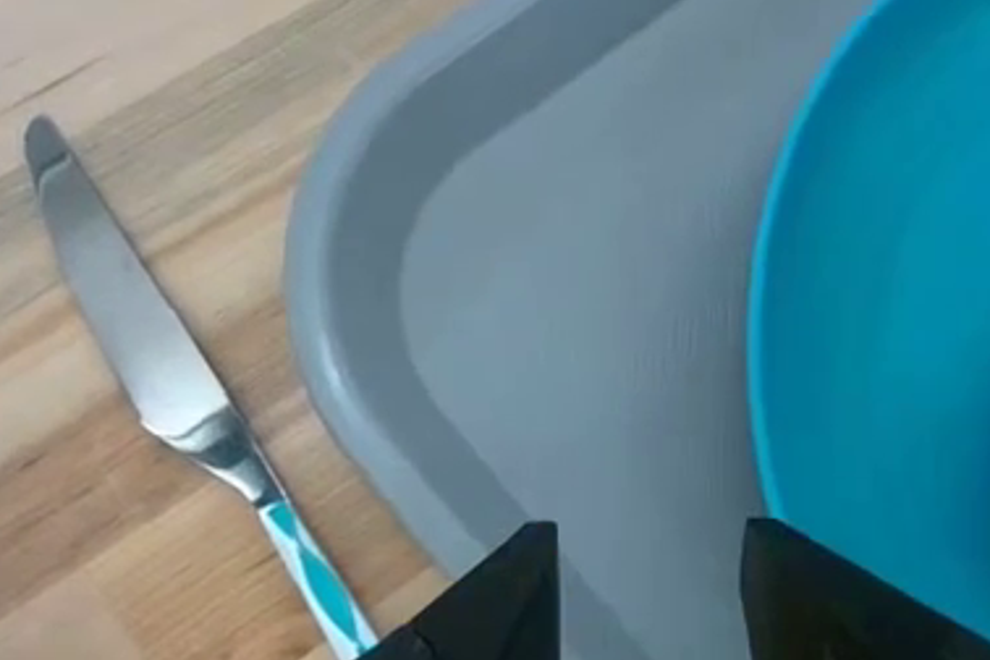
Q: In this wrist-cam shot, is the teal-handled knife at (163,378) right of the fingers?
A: No.
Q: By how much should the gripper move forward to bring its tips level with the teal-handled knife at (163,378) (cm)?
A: Around 8.6 centimetres to go.
